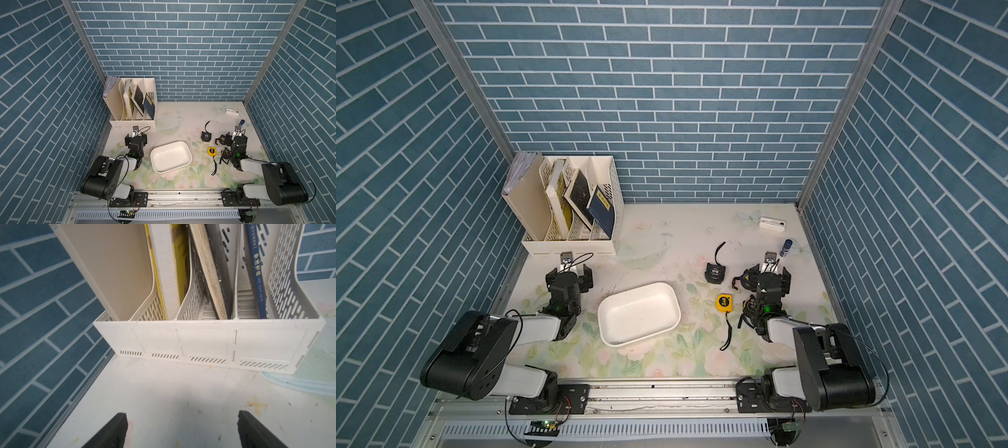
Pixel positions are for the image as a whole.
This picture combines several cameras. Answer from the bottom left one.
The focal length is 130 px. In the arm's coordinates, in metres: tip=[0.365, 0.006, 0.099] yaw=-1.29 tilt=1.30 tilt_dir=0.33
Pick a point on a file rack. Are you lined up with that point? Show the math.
File rack: pixel (201, 340)
Spot straight below the gripper: (195, 442)
Offset right in the picture ≈ 0.023 m
Offset up in the picture ≈ 0.104 m
Picture right, in the arm's axes = (cos(yaw), sin(yaw)) = (cos(-1.29), sin(-1.29)) = (0.277, -0.961)
Picture up, in the arm's axes = (-sin(yaw), cos(yaw)) = (0.961, 0.277)
Move = offset right · picture right + offset up · picture up = 0.023 · (0.277, -0.961) + 0.104 · (0.961, 0.277) = (0.106, 0.007) m
Target = tip + move = (0.365, 0.006) + (0.106, 0.007) = (0.471, 0.013) m
Distance to move = √(0.106² + 0.007²) = 0.106 m
Lined up (within 0.02 m)? 0.106 ≥ 0.02, so no
